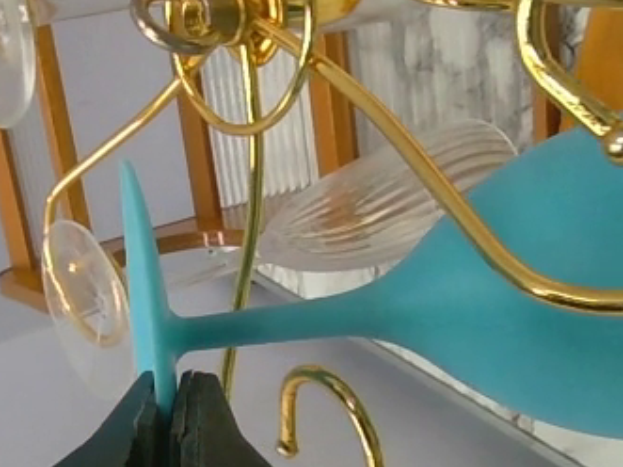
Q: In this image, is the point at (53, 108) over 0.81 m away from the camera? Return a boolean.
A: false
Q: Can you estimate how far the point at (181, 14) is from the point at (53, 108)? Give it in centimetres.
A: roughly 18.2 cm
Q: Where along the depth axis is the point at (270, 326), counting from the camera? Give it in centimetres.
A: roughly 14.3 cm
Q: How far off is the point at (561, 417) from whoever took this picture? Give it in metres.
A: roughly 0.156 m
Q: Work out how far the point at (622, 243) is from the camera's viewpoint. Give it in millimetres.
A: roughly 141 mm
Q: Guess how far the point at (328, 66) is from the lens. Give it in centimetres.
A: roughly 16.4 cm
